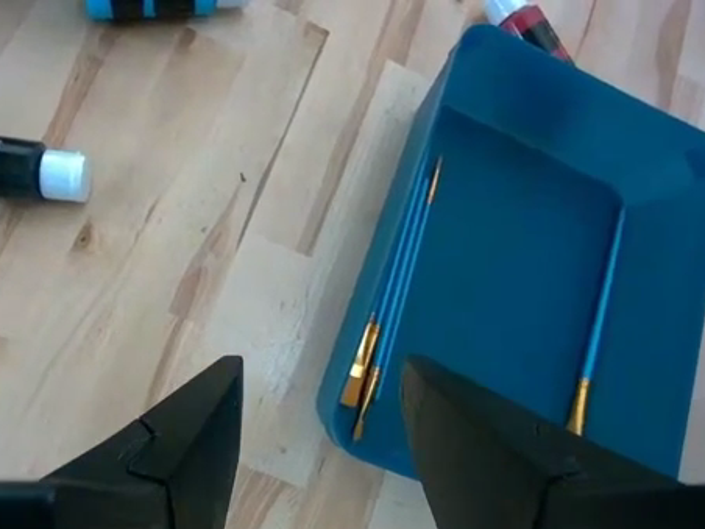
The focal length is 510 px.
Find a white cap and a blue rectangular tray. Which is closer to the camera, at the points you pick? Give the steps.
White cap: at (63, 164), depth ~ 26.7 cm
Blue rectangular tray: at (565, 156), depth ~ 35.6 cm
Comparison: 26.7 < 35.6
Closer: white cap
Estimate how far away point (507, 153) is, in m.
0.353
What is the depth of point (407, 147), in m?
0.323
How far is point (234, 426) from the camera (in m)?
0.091
